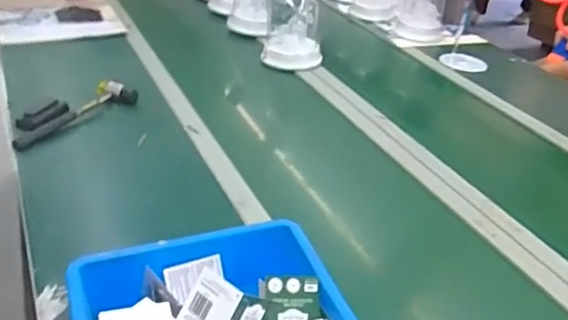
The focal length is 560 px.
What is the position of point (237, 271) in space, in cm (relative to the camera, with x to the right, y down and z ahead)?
(-5.8, 14.1, 70.3)

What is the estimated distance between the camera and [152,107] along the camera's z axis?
3.884ft

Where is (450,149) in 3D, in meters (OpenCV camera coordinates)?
(0.526, -0.030, 1.753)

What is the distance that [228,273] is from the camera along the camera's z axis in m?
0.70

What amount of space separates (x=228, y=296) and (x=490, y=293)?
881mm

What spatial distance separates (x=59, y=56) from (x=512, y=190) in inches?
49.63

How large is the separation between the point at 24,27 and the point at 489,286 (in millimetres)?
1345

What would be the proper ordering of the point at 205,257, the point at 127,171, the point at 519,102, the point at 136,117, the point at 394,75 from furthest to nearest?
the point at 394,75 > the point at 519,102 > the point at 136,117 > the point at 127,171 > the point at 205,257

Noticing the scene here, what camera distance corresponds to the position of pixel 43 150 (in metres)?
1.03

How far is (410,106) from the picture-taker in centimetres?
183.8

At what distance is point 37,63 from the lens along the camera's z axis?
1.39 meters

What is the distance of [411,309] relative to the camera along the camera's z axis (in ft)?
4.72

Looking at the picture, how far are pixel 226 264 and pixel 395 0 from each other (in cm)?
141.7

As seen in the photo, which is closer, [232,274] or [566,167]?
[232,274]

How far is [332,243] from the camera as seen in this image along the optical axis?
152.3 centimetres

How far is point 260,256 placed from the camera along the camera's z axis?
69.8 cm

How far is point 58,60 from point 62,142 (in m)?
0.43

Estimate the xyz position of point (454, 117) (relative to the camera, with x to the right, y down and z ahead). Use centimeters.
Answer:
(51.7, -12.4, 168.8)

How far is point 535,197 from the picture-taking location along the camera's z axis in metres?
1.54

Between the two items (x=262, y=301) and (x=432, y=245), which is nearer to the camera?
(x=262, y=301)

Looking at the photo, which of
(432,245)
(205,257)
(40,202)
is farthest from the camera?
(432,245)

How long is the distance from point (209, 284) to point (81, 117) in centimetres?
65.9

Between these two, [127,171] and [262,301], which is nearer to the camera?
[262,301]
